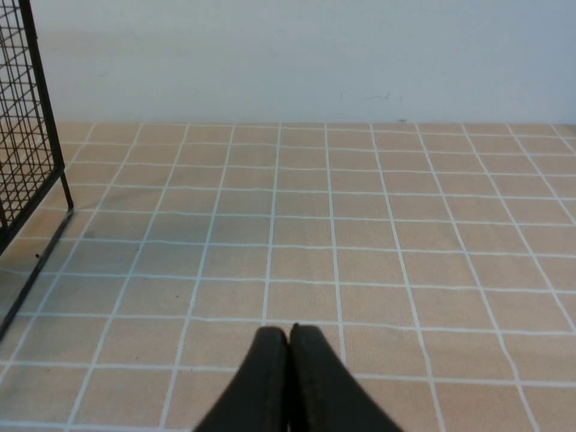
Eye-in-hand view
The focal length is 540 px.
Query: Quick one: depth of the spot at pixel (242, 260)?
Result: 16.0 in
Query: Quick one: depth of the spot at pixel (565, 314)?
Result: 14.5 in
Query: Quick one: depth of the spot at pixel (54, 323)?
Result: 13.7 in
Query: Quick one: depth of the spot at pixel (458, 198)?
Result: 19.0 in
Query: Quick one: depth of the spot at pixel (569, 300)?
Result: 14.9 in
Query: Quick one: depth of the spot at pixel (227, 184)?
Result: 19.4 in
